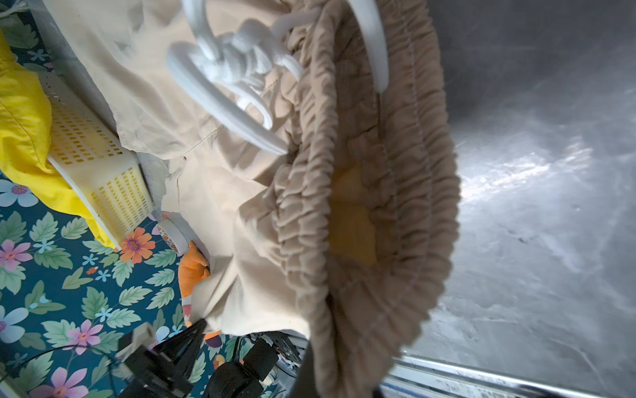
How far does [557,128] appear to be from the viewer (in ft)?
0.280

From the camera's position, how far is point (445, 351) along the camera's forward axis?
19.9 cm

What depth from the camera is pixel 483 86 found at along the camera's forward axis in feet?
0.308

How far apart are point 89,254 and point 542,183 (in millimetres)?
945

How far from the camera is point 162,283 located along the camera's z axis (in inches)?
29.53

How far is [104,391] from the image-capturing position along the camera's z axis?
0.631 m

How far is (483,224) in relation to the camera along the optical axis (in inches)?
4.87

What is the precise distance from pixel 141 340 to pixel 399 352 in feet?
1.726

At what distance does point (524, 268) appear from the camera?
0.122m

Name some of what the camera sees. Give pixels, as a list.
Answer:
- gathered waistband (364, 207)

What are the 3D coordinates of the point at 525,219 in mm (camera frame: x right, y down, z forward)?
(106, 10, 109)

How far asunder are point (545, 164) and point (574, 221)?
0.030m

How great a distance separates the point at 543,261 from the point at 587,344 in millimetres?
58

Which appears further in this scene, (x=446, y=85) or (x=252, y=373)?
(x=252, y=373)

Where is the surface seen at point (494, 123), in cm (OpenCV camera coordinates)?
(8.1, -3.2, 9.8)

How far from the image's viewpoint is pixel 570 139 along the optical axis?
0.278 feet

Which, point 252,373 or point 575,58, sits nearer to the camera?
point 575,58

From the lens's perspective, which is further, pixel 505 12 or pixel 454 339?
pixel 454 339
